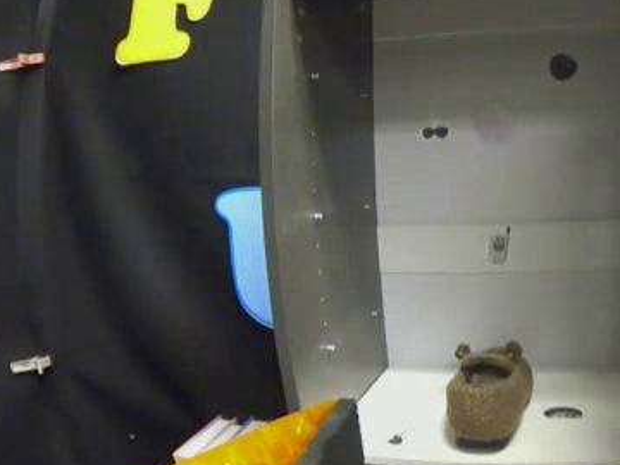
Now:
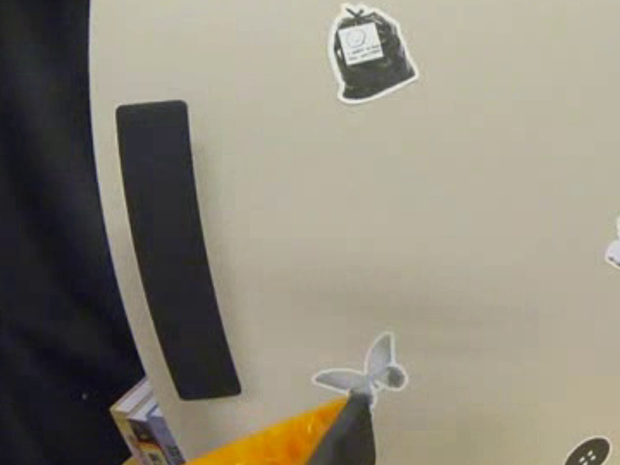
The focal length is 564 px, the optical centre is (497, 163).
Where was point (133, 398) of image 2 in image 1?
[196, 444]
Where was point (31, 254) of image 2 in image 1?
[93, 308]
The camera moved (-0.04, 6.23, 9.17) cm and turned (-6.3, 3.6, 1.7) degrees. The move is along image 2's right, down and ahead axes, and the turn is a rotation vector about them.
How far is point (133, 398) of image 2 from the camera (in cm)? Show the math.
In image 1: (196, 444)
Lens distortion: too large to triangulate
Depth by eye ≈ 47.6 cm
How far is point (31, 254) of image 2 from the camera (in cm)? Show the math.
In image 1: (93, 308)
Lens distortion: too large to triangulate
Depth by eye ≈ 67.4 cm
